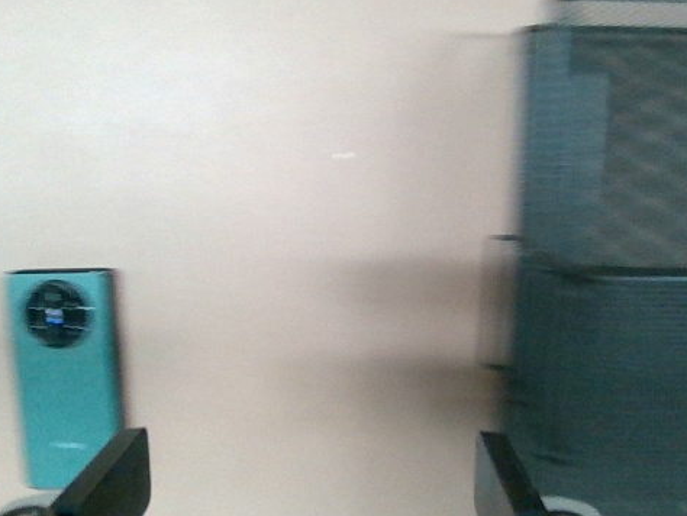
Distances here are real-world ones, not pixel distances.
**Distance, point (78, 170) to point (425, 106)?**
approx. 9.2 in

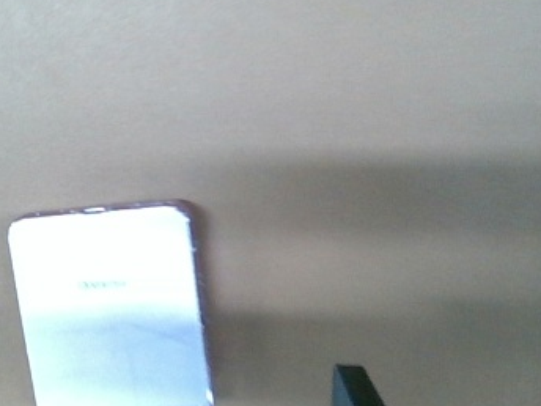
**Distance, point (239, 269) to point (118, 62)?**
approx. 3.9 in

